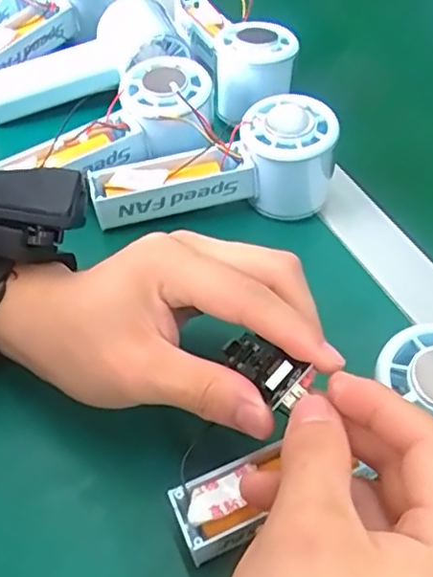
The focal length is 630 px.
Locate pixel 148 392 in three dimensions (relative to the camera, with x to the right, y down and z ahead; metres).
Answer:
(-0.027, 0.041, 0.254)

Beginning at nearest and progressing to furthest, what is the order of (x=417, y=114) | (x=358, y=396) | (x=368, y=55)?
1. (x=358, y=396)
2. (x=417, y=114)
3. (x=368, y=55)

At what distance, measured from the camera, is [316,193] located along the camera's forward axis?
1.321 feet

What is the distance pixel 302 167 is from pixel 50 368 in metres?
0.187

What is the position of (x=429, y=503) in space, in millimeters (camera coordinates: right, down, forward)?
(65, 65, 196)

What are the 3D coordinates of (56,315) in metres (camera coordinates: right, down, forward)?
(-0.067, 0.011, 0.268)

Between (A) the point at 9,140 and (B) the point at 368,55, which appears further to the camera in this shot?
(B) the point at 368,55

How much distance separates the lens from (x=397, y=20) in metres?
0.937

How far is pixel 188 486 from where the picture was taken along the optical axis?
260 millimetres

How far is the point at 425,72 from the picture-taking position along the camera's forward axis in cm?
90.4

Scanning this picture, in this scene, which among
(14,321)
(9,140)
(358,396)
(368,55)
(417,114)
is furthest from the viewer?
(368,55)

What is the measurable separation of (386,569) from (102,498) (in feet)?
0.498

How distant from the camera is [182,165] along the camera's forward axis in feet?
1.260

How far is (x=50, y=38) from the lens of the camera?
18.80 inches

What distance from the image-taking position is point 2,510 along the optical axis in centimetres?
29.2

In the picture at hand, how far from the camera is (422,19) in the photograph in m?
0.831

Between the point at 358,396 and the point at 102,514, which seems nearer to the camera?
the point at 358,396

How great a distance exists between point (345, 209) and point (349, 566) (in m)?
0.270

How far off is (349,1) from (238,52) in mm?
807

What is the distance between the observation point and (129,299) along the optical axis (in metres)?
0.254

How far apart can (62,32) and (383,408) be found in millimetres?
402

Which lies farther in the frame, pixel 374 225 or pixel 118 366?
pixel 374 225

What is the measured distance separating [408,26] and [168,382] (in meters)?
0.827
